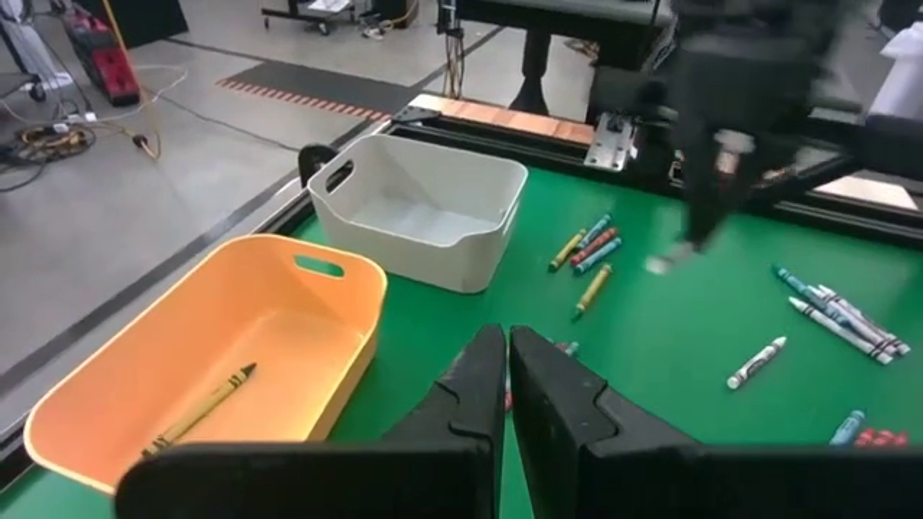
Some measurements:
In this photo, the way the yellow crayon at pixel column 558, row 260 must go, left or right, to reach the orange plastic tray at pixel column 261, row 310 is left.
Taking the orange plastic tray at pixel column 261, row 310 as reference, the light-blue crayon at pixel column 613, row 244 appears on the right side in the photo.
